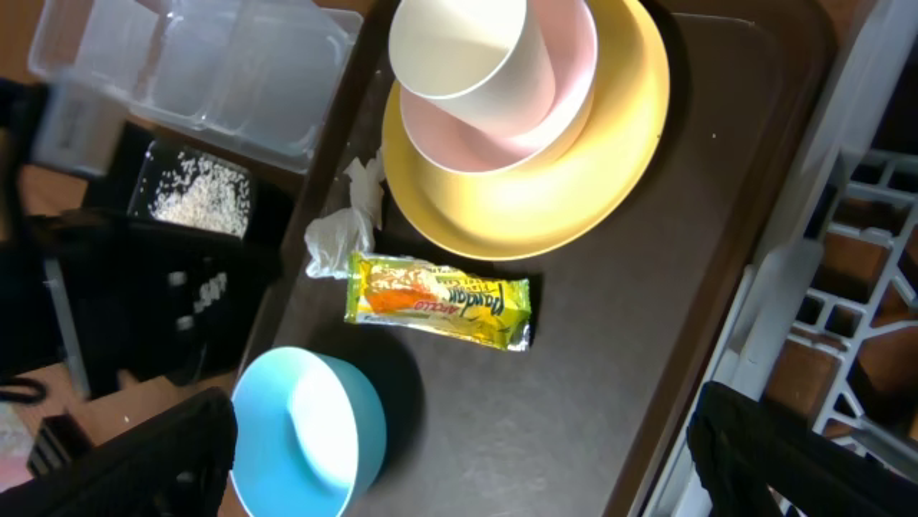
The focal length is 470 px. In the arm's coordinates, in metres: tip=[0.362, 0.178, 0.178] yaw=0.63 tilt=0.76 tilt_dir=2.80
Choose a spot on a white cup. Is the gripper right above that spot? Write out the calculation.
White cup: pixel (466, 45)
Where the gripper would land: (614, 374)
Gap right in the picture: about -0.048 m
Gap up in the picture: about 0.162 m
Picture right, in the arm's axes = (cos(yaw), sin(yaw)) = (cos(0.63), sin(0.63)) = (0.808, 0.589)
Picture up, in the arm's axes = (-sin(yaw), cos(yaw)) = (-0.589, 0.808)
Move = gap right * picture right + gap up * picture up = -0.048 * (0.808, 0.589) + 0.162 * (-0.589, 0.808) = (-0.134, 0.103) m
New position = tip + move = (0.362, 0.178) + (-0.134, 0.103) = (0.228, 0.281) m
Distance to move = sqrt((-0.134)^2 + 0.103^2) = 0.169 m
Lined up (within 0.02 m)? 0.169 >= 0.02, so no
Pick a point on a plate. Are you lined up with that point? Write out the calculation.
Plate: pixel (502, 216)
Where the gripper would land: (614, 374)
Gap right in the picture: about -0.062 m
Gap up in the picture: about 0.096 m
Picture right, in the arm's axes = (cos(yaw), sin(yaw)) = (cos(0.63), sin(0.63)) = (0.808, 0.589)
Picture up, in the arm's axes = (-sin(yaw), cos(yaw)) = (-0.589, 0.808)
Move = gap right * picture right + gap up * picture up = -0.062 * (0.808, 0.589) + 0.096 * (-0.589, 0.808) = (-0.107, 0.041) m
New position = tip + move = (0.362, 0.178) + (-0.107, 0.041) = (0.255, 0.219) m
Distance to move = sqrt((-0.107)^2 + 0.041^2) = 0.115 m
Lined up (within 0.02 m)? 0.115 >= 0.02, so no
